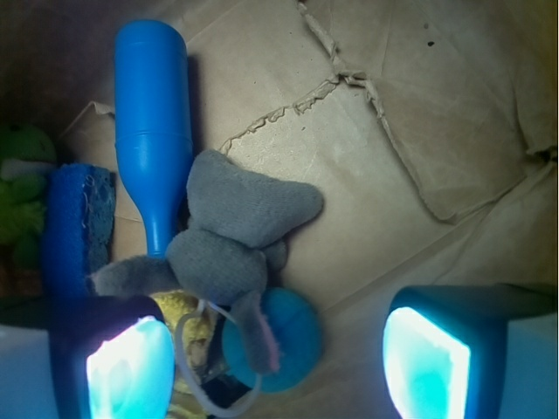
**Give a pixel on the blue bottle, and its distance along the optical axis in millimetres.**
(155, 113), 119 millimetres

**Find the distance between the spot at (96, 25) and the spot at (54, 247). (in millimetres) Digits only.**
114

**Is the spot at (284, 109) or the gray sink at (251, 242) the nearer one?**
no gray sink visible

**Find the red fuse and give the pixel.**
not in this picture

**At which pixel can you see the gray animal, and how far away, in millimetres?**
(231, 236), 107 millimetres

